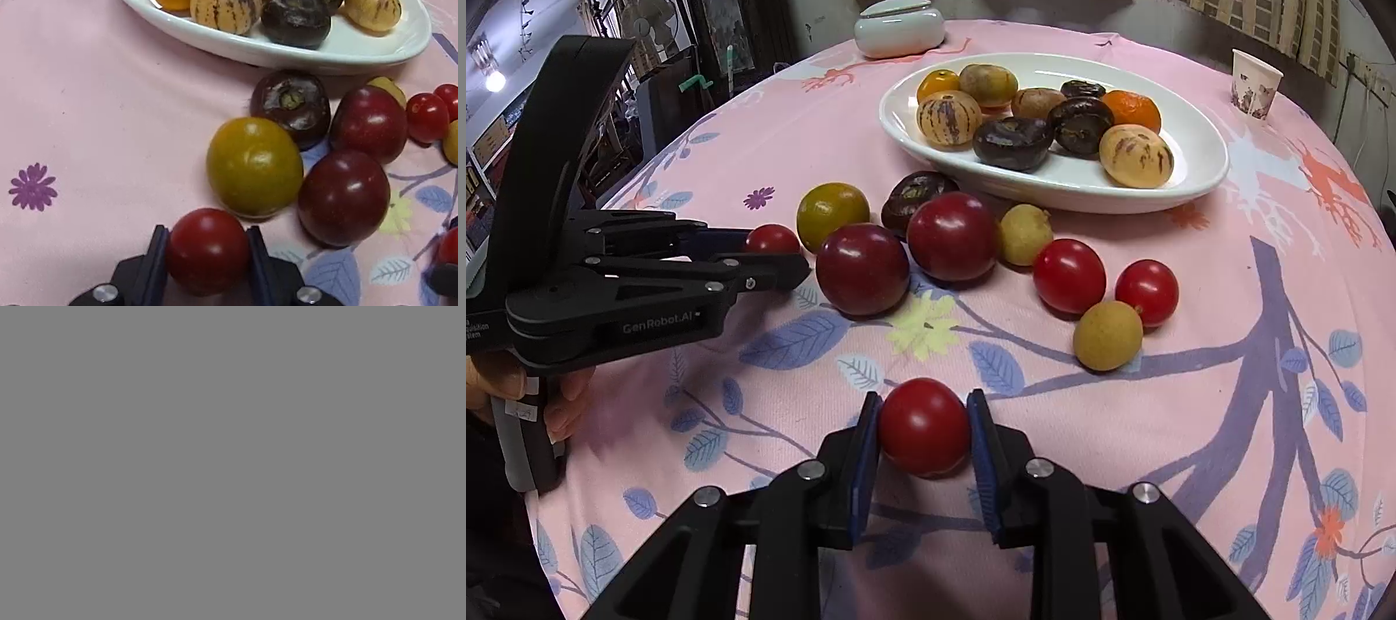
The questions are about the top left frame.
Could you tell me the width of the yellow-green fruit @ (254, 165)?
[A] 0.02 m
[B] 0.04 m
[B]
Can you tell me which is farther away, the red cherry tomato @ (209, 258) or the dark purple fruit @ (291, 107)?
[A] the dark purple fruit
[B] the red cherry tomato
[A]
